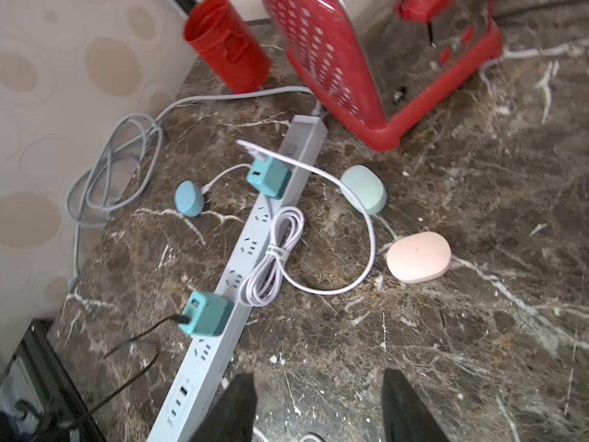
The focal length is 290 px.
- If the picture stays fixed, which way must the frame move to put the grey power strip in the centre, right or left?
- Left
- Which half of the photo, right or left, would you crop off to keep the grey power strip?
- Right
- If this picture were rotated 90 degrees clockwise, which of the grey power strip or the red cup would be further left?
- The grey power strip
